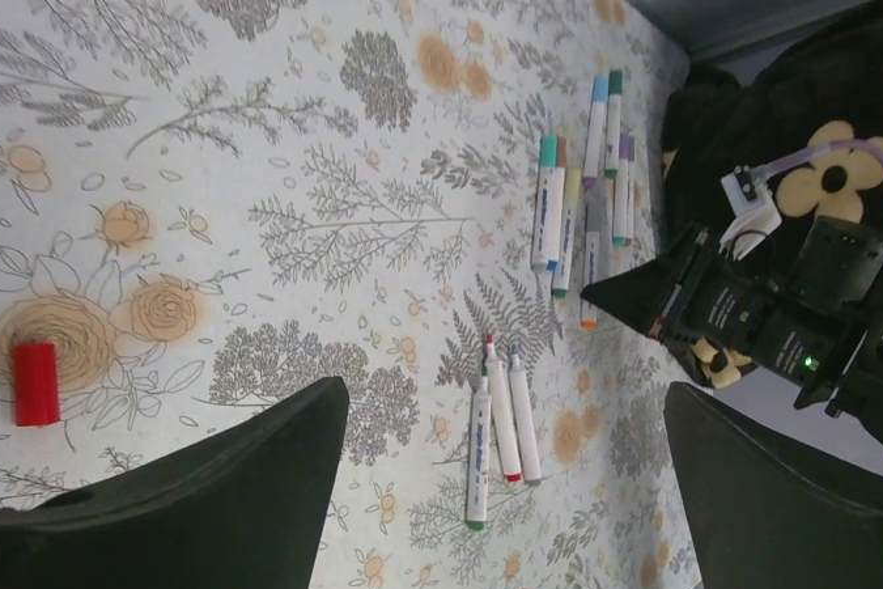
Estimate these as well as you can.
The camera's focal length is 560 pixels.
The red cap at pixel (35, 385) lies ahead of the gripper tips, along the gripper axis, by 3.2 centimeters.
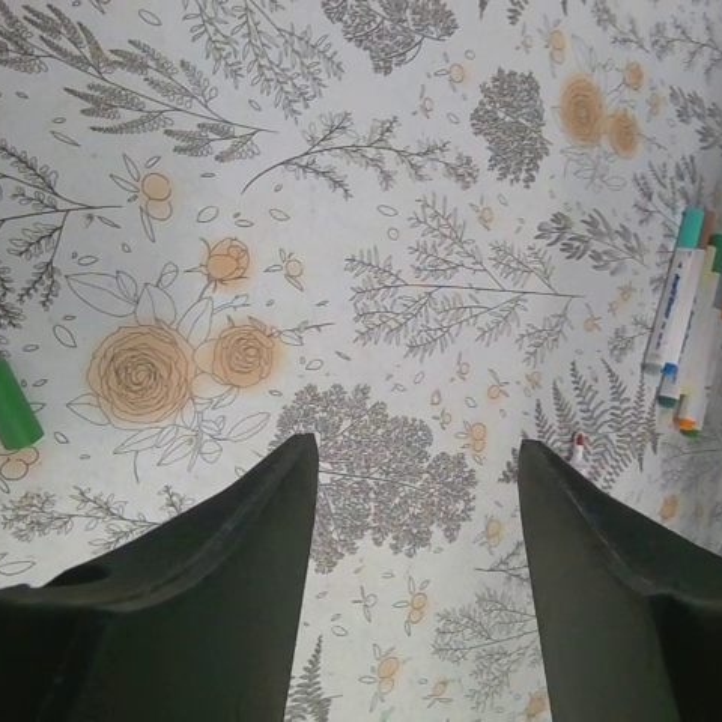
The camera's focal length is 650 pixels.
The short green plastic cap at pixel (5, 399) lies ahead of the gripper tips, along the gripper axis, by 4.8 centimeters.
